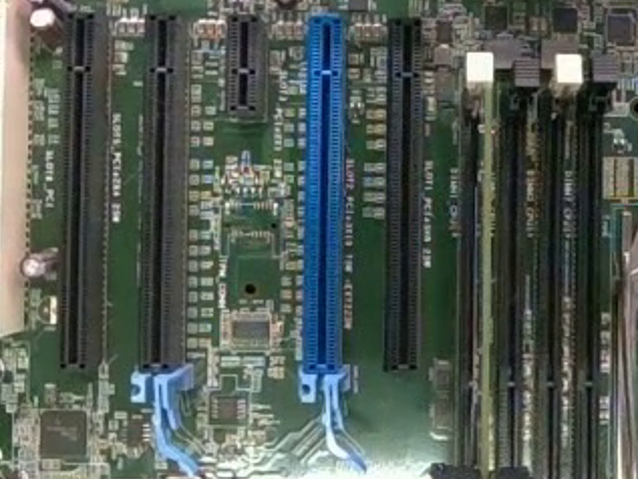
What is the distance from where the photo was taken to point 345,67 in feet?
0.690

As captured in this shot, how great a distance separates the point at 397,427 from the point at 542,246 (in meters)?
0.061

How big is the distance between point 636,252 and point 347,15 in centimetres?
10.0

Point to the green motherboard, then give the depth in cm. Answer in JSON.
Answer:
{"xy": [268, 369], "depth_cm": 21.5}

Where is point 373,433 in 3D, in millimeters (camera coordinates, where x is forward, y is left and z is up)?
(213, -15, -51)

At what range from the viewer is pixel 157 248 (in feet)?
0.708

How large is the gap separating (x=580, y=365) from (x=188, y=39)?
135 mm

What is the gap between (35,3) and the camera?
0.209m

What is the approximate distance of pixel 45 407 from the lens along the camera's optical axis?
22.2cm

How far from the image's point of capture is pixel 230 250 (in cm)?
21.5

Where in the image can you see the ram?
(486,286)

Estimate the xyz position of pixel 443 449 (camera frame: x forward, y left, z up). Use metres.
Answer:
(0.211, -0.033, -0.056)

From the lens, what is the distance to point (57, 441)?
0.221m

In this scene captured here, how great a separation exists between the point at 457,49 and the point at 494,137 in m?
0.026

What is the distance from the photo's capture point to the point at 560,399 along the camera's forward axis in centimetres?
20.6

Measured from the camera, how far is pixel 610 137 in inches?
8.02
